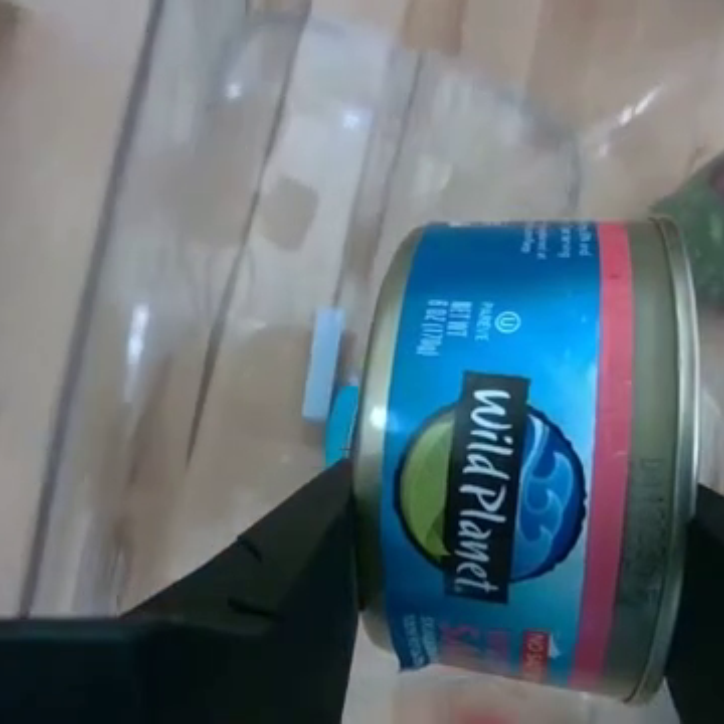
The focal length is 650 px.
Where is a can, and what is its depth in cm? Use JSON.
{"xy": [525, 449], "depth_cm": 8.2}
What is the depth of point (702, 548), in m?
0.078
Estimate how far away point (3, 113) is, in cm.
19.0
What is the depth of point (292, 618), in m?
0.061
